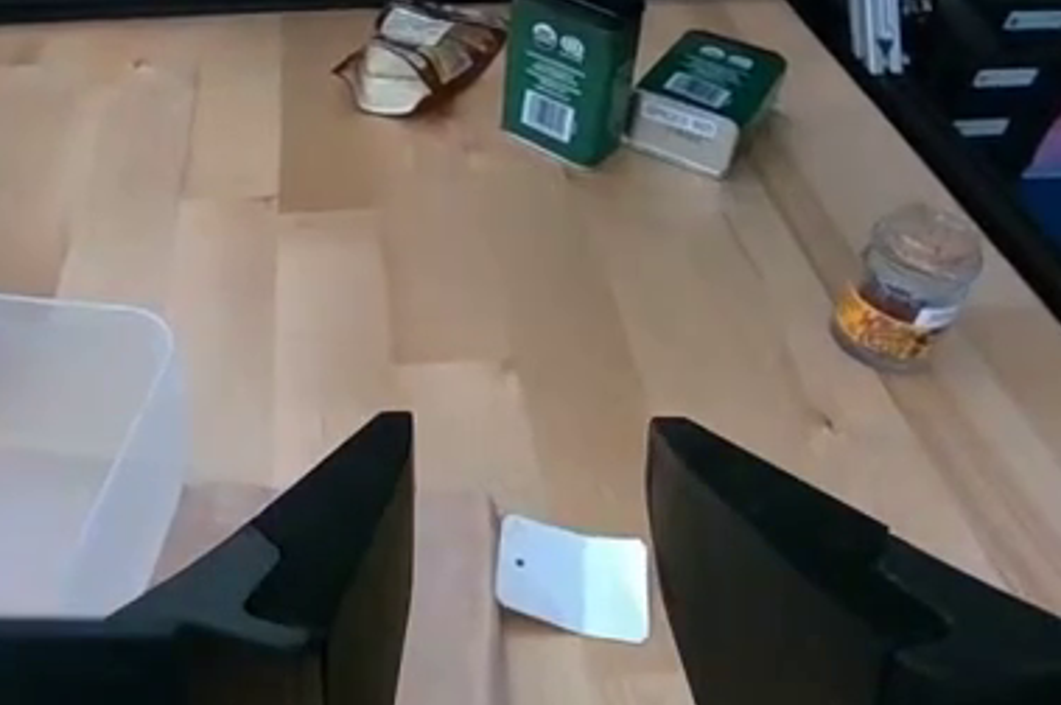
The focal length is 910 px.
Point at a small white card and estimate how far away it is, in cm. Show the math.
Pixel: (578, 580)
Endpoints: (563, 629), (582, 533)
Size in pixels = √((582 - 563)² + (629 - 533)²) = 98 px
Real size ≈ 3.3 cm
Depth = focal length · real size / size in pixels = 910 · 3.3 / 98 = 30.6 cm
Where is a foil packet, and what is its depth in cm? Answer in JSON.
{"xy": [418, 57], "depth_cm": 47.8}
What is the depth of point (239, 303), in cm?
38.4
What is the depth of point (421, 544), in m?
0.30
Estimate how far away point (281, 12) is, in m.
0.57
